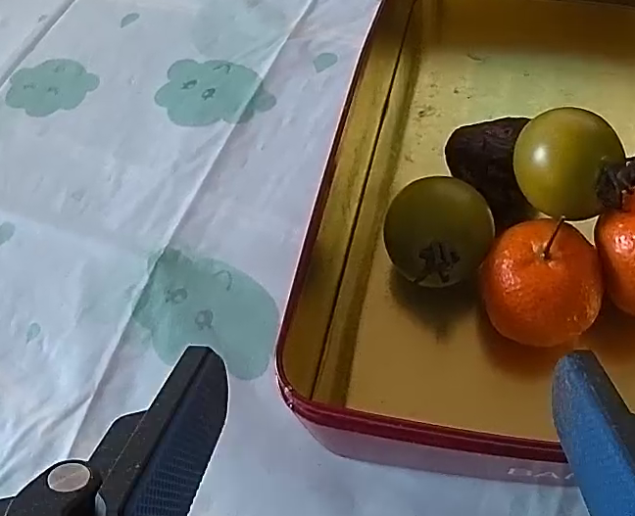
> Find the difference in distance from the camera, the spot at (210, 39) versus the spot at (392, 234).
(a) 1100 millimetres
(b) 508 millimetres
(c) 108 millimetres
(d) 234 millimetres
c
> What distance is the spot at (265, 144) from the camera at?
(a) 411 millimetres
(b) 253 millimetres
b
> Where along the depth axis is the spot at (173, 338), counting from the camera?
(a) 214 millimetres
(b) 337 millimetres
a
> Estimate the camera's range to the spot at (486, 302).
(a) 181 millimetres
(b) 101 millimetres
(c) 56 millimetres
a
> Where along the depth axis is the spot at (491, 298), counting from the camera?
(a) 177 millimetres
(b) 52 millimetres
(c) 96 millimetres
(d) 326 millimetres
a
